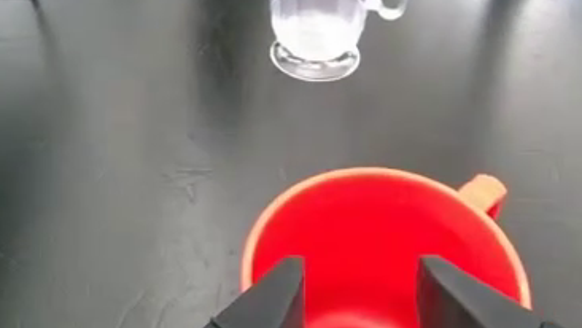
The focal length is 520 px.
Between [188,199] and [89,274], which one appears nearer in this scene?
[89,274]

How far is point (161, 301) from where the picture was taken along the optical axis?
0.792 ft

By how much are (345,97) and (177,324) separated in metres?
0.193

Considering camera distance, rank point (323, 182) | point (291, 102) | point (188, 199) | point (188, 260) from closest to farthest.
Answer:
point (323, 182) < point (188, 260) < point (188, 199) < point (291, 102)

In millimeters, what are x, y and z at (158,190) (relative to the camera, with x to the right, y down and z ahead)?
(-74, 15, 291)

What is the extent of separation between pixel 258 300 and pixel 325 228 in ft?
0.345

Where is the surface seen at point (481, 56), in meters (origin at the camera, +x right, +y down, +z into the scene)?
(0.150, -0.084, 0.403)

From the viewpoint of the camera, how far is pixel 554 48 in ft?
1.363

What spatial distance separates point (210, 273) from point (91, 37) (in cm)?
23.3

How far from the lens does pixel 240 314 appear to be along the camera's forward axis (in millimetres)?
76

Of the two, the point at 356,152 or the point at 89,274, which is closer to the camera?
the point at 89,274

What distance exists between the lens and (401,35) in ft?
1.374

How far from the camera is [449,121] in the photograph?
343 mm

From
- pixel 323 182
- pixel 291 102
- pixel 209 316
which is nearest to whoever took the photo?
pixel 323 182

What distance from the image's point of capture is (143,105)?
13.48 inches

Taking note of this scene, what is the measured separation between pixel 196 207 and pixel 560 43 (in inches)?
13.11

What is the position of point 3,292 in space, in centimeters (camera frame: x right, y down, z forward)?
(-13.4, 6.0, 24.2)

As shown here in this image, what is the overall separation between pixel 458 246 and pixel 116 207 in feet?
0.614

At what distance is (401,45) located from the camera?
0.407m

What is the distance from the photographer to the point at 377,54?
1.300 feet

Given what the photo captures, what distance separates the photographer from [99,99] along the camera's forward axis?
0.345m

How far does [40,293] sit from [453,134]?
255mm

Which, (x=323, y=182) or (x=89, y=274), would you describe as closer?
(x=323, y=182)
